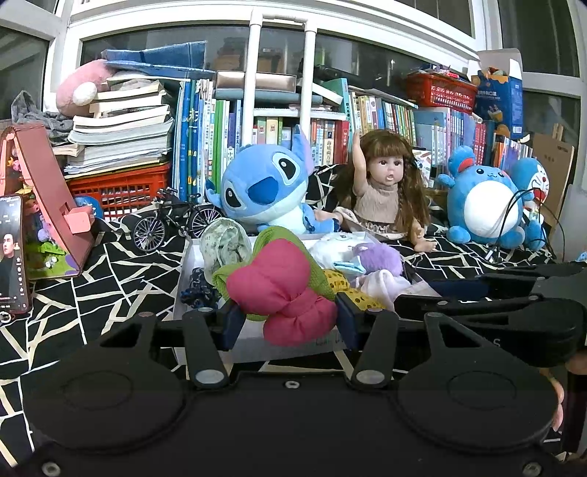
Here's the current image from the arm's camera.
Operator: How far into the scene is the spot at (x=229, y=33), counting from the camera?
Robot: Roughly 60.6 centimetres.
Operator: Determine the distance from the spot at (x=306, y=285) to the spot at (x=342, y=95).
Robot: Close to 54.5 centimetres.
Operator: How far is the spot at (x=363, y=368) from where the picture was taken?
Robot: The depth is 6.1 centimetres.
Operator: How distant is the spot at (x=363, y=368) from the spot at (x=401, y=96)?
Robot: They're about 74.2 centimetres apart.
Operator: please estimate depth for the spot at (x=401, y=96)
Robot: Estimated at 62.5 centimetres.
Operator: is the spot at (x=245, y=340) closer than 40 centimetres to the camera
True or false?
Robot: True
